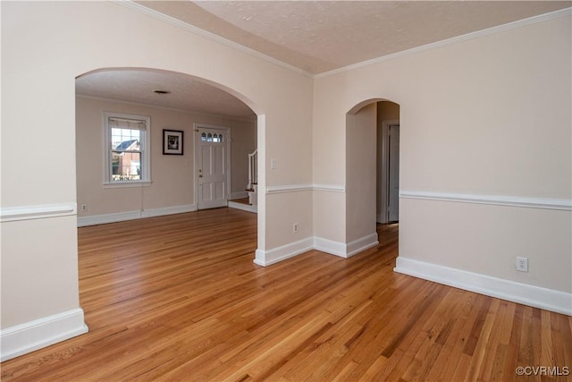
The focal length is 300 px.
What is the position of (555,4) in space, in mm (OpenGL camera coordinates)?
(2081, 1442, -2293)

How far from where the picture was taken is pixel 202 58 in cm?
281

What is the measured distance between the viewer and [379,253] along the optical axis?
3986 millimetres

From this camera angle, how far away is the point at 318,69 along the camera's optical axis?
12.6ft

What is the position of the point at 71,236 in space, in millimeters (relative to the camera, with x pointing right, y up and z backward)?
(-1494, -318, -2072)

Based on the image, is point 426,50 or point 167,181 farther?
point 167,181

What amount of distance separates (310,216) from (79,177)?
176 inches

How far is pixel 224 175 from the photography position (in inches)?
318

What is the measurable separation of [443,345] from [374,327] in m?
0.45

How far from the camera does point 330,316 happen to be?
7.80 ft

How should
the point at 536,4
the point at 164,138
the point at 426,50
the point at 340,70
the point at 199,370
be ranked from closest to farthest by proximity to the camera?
the point at 199,370 → the point at 536,4 → the point at 426,50 → the point at 340,70 → the point at 164,138

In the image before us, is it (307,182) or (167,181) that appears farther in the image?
(167,181)

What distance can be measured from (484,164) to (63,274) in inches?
141

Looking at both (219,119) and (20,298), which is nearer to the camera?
(20,298)

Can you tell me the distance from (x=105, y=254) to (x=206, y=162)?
13.3 ft

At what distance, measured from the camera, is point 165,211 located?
687cm

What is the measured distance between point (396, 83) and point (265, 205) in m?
2.04

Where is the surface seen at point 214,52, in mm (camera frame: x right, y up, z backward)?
(-698, 1360, -2916)

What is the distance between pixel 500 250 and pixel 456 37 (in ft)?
6.80

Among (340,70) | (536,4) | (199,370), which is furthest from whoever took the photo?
(340,70)

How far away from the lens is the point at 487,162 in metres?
2.79

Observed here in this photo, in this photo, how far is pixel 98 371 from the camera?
173cm

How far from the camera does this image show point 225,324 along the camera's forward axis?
226 cm
